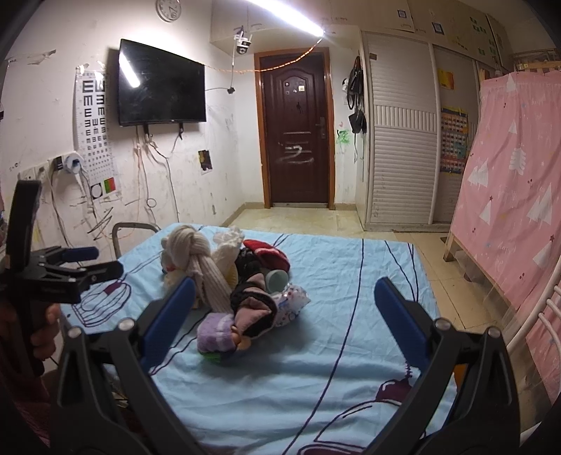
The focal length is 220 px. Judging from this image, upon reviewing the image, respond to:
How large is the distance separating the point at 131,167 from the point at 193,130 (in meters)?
0.75

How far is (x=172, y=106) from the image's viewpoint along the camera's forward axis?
1196 millimetres

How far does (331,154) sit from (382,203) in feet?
2.86

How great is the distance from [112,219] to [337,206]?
2383 millimetres

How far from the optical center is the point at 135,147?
3.334 ft

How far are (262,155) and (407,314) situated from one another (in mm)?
2653

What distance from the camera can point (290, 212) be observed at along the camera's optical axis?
8.598 ft

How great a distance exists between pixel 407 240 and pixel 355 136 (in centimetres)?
121.2

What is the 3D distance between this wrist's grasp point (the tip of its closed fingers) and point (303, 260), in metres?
0.23

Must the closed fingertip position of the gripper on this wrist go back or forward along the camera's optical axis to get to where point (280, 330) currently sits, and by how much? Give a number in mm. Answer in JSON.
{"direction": "forward", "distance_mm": 95}

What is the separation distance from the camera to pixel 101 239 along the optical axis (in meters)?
0.81

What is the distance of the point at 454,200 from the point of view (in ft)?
5.81

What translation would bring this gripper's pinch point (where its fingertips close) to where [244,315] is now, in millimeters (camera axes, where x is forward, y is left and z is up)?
(62, 39, -55)

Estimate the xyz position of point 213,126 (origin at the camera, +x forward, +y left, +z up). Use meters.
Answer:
(1.936, 0.706, 0.945)

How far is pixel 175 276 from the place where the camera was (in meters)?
0.25

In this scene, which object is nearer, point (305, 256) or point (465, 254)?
point (305, 256)

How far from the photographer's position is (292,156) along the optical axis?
2.58 metres

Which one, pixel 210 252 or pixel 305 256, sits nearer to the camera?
pixel 210 252

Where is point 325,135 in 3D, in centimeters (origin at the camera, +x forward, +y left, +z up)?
(240.8, -49.1, 101.4)

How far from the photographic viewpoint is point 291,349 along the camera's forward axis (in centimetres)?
19.6

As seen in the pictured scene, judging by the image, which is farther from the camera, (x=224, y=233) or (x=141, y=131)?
(x=141, y=131)

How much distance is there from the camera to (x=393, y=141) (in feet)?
5.52

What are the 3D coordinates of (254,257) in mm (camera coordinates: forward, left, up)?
(308, 44, -53)

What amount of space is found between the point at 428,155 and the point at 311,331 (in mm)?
2091

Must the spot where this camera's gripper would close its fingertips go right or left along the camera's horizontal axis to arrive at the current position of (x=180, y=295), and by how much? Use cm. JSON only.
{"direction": "left", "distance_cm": 5.1}

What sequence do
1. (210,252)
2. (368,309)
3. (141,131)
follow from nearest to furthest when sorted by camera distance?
1. (368,309)
2. (210,252)
3. (141,131)

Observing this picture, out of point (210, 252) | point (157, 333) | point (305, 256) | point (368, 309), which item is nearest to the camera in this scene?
point (157, 333)
